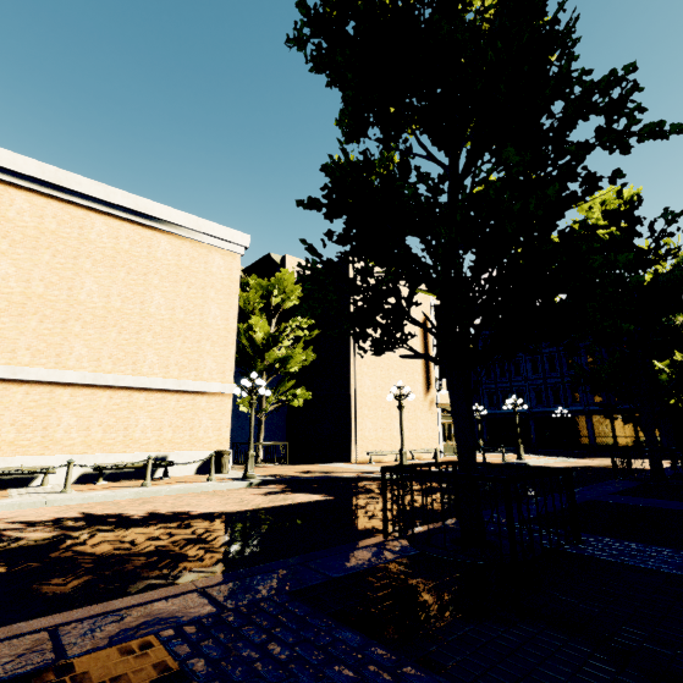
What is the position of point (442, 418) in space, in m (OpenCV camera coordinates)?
(6.76, 5.14, 26.60)

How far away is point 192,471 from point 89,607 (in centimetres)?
1189

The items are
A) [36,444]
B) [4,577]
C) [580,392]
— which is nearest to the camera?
[4,577]

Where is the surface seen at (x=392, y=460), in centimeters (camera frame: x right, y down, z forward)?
(285, 665, 2230)

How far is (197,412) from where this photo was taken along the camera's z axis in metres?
15.3

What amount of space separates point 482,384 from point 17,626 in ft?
146

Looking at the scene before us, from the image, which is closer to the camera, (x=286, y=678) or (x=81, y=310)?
(x=286, y=678)

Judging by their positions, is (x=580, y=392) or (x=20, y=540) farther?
(x=580, y=392)

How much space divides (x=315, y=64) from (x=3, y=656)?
828 centimetres

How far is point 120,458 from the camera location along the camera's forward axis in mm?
13202

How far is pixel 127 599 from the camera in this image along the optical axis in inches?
148

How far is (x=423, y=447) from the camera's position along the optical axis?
956 inches

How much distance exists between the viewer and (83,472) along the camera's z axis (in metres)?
12.5

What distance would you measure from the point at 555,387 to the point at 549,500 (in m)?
32.7

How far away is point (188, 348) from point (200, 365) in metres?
0.84

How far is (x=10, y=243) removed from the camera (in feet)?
39.9

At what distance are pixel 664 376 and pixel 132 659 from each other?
2511 cm

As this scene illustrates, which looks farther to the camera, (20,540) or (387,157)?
(387,157)

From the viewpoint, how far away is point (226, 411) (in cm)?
1612

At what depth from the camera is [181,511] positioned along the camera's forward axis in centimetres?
868

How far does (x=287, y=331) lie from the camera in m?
20.3

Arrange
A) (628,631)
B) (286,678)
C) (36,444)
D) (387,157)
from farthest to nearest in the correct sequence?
(36,444) → (387,157) → (628,631) → (286,678)

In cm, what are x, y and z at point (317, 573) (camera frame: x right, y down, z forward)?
(-29, 264, 454)
